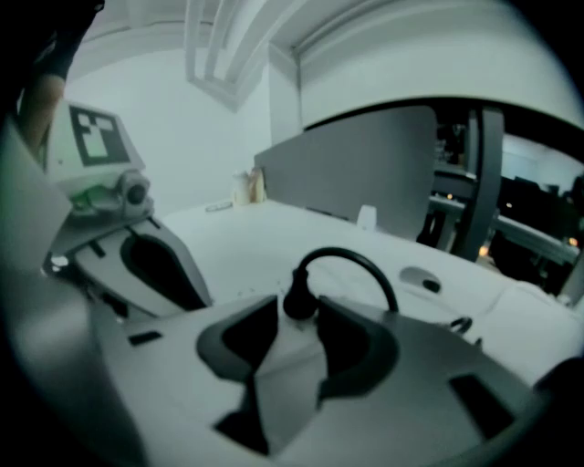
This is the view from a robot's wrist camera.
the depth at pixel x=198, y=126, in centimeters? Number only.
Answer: 95.4
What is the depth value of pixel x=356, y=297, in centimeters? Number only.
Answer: 14.9
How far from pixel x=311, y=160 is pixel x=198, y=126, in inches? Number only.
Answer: 54.0
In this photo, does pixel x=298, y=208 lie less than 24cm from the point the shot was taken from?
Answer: No.
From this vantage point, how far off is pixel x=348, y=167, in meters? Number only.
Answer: 0.296
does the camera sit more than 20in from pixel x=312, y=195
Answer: No.
